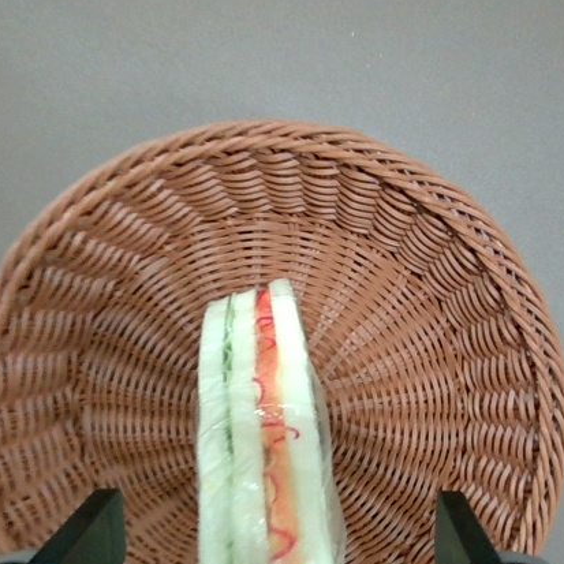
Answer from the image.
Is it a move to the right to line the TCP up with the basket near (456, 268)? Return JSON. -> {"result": true}
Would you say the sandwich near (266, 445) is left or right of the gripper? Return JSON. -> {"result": "left"}
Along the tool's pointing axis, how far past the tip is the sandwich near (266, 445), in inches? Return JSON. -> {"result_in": 1.9}
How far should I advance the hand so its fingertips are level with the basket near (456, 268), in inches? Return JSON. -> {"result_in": 4.4}
